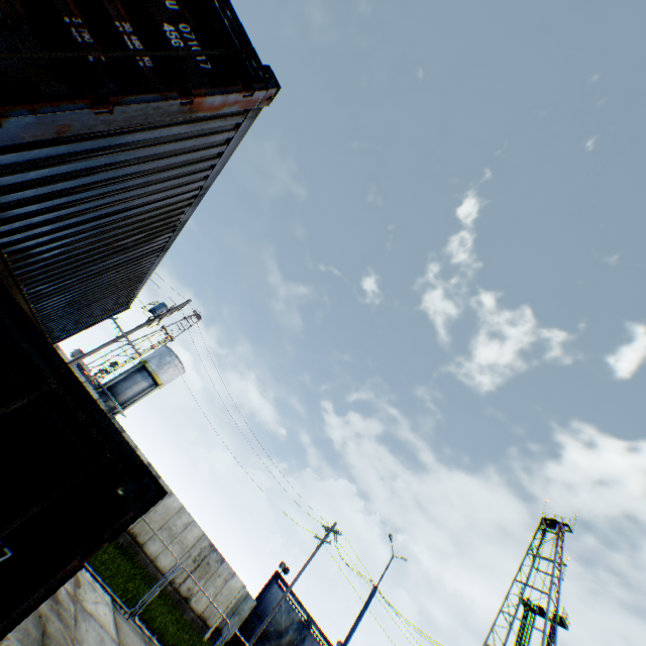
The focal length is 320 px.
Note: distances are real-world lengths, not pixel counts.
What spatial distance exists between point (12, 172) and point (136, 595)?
61.3 ft

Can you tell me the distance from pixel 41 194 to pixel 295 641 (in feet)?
121

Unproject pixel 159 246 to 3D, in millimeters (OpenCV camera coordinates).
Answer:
(-3535, -1652, 7004)

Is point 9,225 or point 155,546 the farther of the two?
point 155,546

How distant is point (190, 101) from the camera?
287 centimetres

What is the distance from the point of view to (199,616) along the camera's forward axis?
2028 centimetres

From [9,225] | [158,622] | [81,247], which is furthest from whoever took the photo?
[158,622]

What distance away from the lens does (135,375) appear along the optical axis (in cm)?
3588

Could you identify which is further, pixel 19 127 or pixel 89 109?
pixel 89 109

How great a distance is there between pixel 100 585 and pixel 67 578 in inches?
559

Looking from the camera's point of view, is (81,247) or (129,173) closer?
(129,173)

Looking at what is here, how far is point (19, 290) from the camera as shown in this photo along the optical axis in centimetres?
500

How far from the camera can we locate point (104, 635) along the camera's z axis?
9.09 meters

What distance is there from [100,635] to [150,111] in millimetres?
12916

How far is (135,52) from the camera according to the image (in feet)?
8.64

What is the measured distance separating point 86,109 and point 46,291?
479 centimetres

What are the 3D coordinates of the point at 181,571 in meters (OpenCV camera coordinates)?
(-8.82, 15.47, 20.08)

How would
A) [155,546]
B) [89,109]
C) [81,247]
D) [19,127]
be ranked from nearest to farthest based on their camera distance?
[19,127] < [89,109] < [81,247] < [155,546]

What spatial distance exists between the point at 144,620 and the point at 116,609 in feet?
10.8

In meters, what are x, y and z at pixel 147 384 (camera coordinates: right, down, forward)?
(-19.72, 6.88, 36.38)

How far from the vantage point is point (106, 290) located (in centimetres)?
820

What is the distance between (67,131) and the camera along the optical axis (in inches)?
95.3

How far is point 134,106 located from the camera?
2553mm
